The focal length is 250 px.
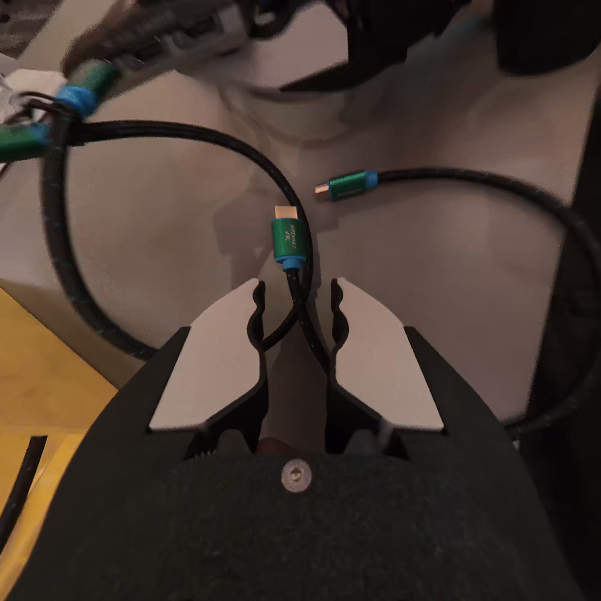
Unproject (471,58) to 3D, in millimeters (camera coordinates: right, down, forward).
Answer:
(131, -186, 193)

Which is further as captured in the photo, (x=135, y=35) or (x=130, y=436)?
(x=135, y=35)

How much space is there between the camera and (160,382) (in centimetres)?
7.2

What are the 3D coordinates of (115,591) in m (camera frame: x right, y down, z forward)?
(-0.027, 0.042, 0.037)

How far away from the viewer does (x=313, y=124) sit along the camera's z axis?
8.53 inches

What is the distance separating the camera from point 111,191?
0.854 ft

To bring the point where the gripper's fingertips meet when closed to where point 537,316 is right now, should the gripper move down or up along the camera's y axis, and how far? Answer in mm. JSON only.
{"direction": "down", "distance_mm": 18}

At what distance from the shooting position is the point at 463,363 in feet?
0.45

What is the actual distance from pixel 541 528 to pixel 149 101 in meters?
0.43

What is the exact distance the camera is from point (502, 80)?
0.594 feet

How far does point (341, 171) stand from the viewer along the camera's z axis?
0.20m

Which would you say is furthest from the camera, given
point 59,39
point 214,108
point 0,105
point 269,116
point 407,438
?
point 59,39

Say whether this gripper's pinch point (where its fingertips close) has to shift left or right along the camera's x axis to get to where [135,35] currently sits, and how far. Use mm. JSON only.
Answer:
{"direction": "left", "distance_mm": 69}

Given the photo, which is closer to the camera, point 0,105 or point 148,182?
point 148,182

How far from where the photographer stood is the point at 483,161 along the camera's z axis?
16.8 cm

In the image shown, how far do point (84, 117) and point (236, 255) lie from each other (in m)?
0.11

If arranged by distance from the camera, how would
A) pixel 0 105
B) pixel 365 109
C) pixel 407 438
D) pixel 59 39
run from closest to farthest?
pixel 407 438 < pixel 365 109 < pixel 0 105 < pixel 59 39

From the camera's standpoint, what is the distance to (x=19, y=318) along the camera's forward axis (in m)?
0.20

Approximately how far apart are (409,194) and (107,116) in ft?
1.20

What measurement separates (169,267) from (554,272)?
0.852 ft

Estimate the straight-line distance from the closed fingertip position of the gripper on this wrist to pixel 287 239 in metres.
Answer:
0.03

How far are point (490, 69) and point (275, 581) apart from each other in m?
0.30

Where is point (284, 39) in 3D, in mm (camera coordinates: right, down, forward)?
(-8, -128, 124)

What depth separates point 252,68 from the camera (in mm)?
131

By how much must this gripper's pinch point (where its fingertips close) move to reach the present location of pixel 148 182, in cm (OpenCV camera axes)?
(-14.9, -10.7, 10.6)

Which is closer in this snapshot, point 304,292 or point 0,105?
point 304,292

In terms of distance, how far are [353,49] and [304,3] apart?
3.1cm
